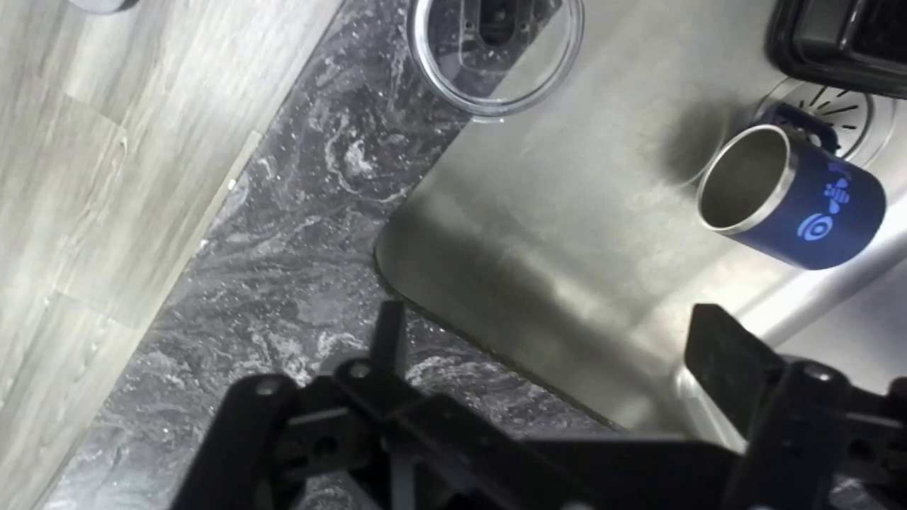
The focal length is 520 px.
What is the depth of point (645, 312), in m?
0.539
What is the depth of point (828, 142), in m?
0.449
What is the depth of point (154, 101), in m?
1.066
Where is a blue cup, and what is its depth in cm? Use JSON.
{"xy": [815, 206], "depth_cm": 38.7}
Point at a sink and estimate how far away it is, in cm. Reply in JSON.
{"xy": [567, 234], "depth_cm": 48.7}
